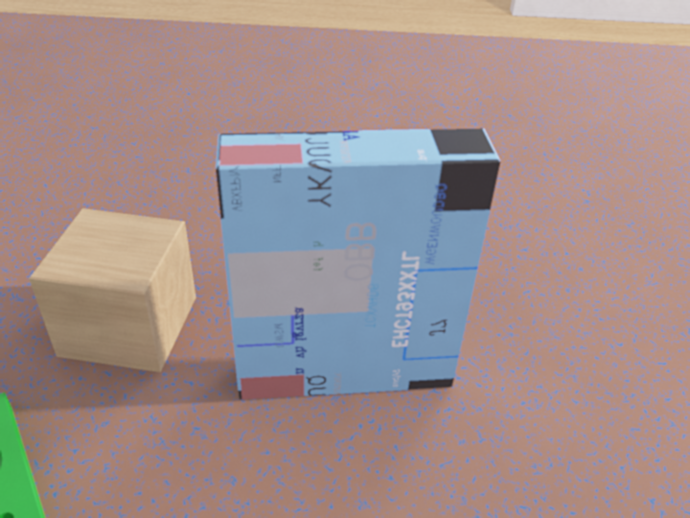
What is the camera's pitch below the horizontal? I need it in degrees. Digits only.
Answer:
41
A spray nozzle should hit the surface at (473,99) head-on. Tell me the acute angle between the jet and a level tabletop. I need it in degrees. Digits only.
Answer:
90
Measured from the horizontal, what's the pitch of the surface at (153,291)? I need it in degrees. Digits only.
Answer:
90
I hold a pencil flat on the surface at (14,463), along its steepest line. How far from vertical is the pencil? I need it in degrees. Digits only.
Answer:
90
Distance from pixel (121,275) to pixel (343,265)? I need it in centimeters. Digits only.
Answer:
9.2
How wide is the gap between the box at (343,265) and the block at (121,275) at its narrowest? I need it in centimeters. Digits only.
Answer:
3.1
